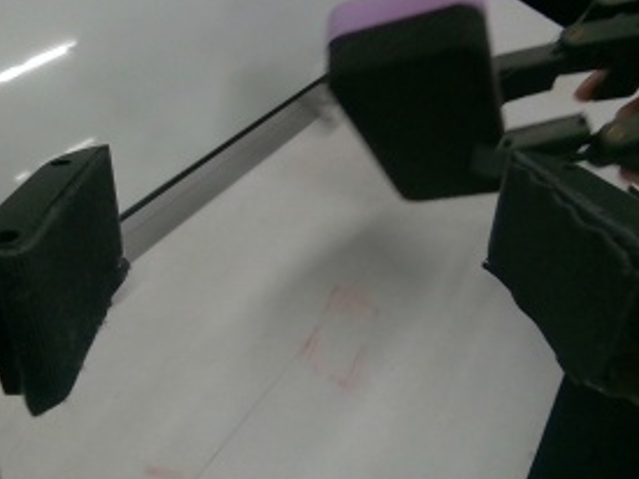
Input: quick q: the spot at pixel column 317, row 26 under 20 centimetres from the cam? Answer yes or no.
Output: no
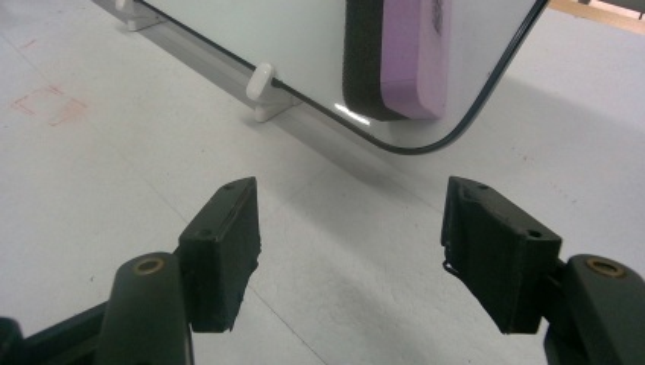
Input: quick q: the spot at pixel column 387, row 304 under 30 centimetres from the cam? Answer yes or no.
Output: yes
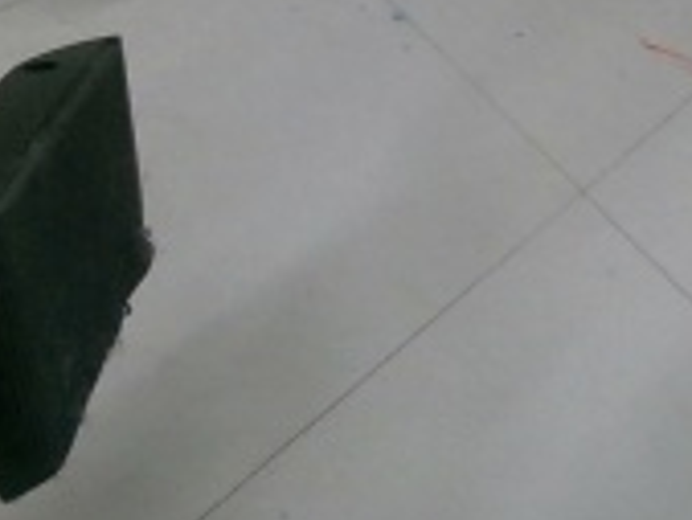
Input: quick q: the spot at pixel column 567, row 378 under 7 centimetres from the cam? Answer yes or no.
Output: no
